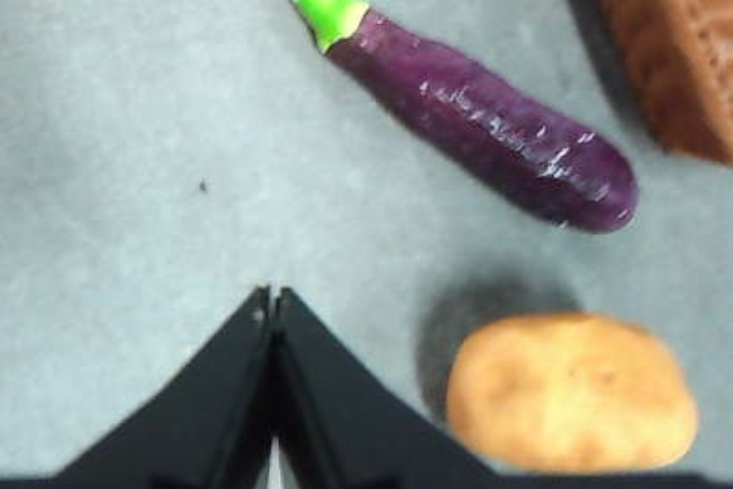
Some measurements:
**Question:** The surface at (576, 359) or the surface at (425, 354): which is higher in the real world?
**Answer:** the surface at (576, 359)

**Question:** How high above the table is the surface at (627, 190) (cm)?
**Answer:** 3.6 centimeters

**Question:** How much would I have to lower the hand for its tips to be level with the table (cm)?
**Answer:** 15.5 centimeters

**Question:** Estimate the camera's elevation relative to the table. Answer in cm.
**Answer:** 27.9 centimeters

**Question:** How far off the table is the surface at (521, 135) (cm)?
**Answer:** 3.5 centimeters

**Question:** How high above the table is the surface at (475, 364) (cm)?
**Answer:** 2.9 centimeters

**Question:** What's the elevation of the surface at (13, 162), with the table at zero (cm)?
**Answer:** 0.0 centimeters

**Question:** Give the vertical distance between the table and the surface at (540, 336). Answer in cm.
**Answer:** 4.5 centimeters

